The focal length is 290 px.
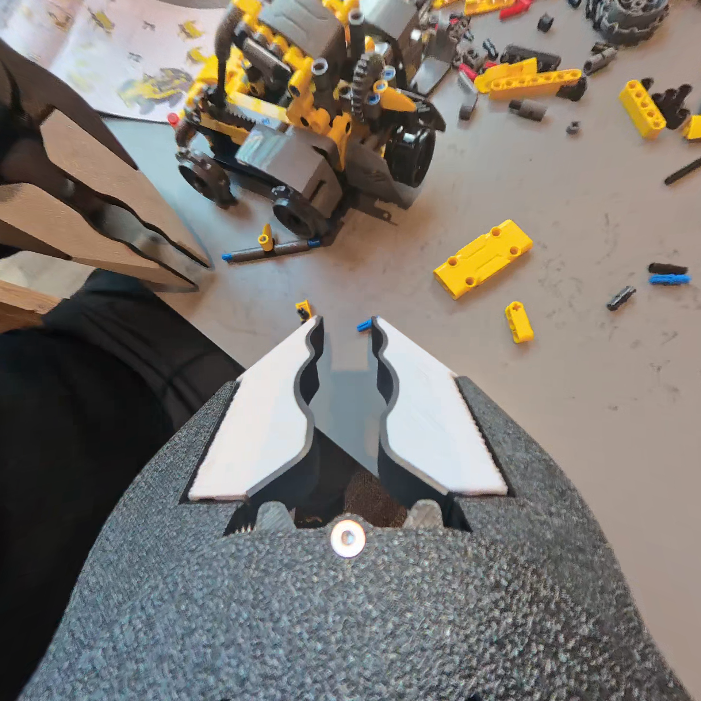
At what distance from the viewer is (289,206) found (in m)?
0.18

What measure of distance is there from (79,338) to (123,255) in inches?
8.56

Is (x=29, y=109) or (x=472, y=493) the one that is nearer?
(x=472, y=493)

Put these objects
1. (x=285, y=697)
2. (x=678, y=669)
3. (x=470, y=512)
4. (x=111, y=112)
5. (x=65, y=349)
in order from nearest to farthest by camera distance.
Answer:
(x=285, y=697) < (x=470, y=512) < (x=678, y=669) < (x=111, y=112) < (x=65, y=349)

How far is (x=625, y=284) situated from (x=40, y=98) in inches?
13.10

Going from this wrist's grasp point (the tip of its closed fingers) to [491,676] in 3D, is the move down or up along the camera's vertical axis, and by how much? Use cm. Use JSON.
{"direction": "down", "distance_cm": 5.6}

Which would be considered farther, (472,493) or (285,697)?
(472,493)

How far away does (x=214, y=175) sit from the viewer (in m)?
0.20

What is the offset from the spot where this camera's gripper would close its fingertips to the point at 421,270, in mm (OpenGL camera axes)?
(47, 38, -39)

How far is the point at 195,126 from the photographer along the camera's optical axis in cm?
20.0

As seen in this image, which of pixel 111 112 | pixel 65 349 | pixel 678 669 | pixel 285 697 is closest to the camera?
pixel 285 697

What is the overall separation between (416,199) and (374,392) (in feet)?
0.44

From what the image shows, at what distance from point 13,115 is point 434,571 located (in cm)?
26.1

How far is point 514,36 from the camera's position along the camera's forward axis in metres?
0.22

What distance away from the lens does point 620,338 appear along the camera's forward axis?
0.17 meters

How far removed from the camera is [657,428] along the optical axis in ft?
0.50

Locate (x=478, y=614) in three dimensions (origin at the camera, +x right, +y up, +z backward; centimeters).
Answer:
(1.9, -3.9, -4.3)

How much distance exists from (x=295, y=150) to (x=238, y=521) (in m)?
0.17

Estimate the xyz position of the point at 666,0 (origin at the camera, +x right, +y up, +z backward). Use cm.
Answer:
(20.0, 22.2, -18.6)

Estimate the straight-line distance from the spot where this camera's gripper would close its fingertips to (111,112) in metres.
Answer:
0.31

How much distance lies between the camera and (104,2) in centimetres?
27.6

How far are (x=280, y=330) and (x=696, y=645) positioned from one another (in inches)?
10.27

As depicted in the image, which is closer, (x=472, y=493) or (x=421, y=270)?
(x=472, y=493)

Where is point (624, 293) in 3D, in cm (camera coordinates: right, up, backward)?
(15.3, 3.2, -16.4)

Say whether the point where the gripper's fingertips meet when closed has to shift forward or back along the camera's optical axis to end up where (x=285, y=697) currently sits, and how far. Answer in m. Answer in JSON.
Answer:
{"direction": "back", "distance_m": 0.116}

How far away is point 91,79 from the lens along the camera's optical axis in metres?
0.27

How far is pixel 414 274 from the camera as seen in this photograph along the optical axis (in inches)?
7.55
